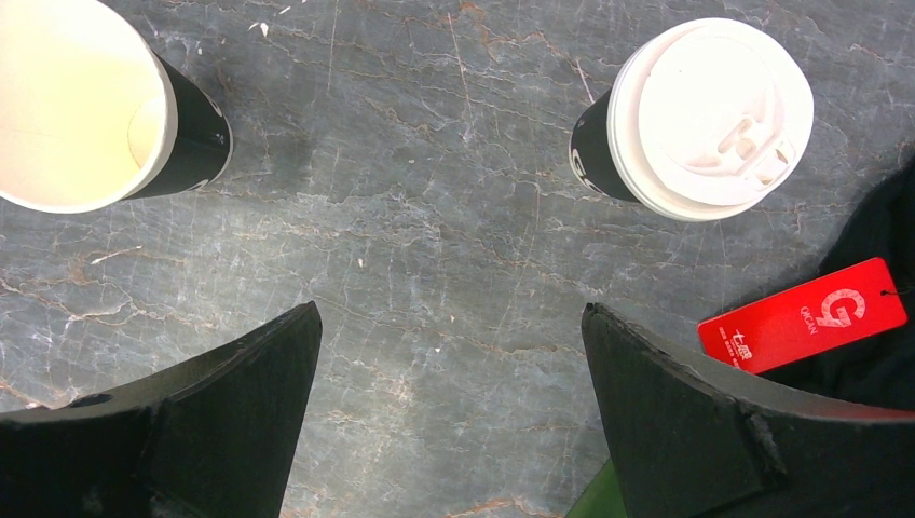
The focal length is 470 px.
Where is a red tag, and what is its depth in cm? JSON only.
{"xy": [804, 315], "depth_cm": 32.1}
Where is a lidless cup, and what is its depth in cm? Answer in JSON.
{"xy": [76, 103], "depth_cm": 22.0}
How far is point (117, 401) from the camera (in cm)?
7.3
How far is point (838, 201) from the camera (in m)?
0.336
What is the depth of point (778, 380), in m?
0.333
